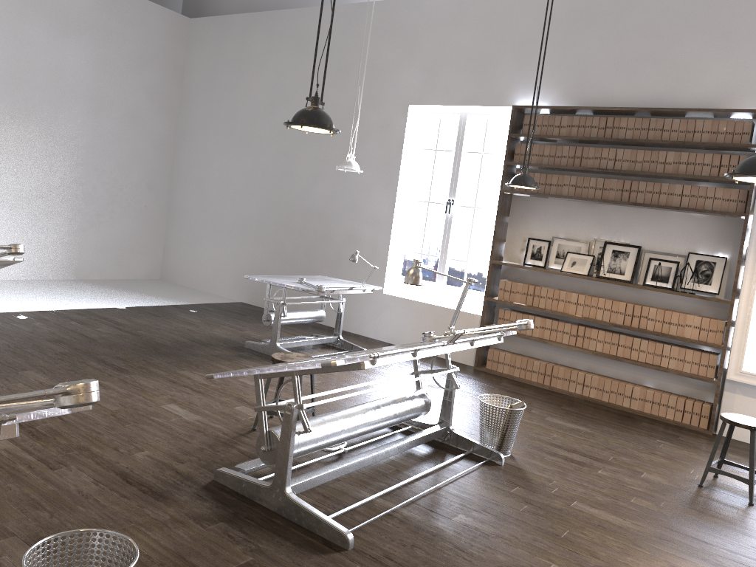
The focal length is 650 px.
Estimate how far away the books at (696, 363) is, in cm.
626.2
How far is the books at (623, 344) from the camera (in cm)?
665.8
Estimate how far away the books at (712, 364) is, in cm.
617.6
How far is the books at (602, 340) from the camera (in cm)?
678.2
